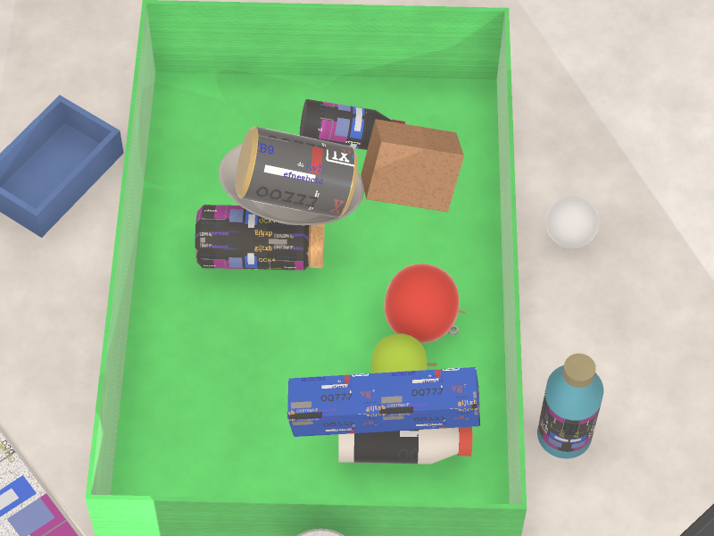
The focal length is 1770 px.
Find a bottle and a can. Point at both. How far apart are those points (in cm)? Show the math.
Bottle: at (339, 123), depth ≈ 187.8 cm
Can: at (296, 172), depth ≈ 175.3 cm
Difference in the image plane ≈ 7.2 cm
Depth difference = 187.8 - 175.3 = 12.5 cm
Straight-line distance = √(difference in the image plane² + depth difference²) = √(7.2² + 12.5²) = 14.4 cm
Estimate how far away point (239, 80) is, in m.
2.020
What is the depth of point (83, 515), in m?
1.724
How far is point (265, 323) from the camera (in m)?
1.842
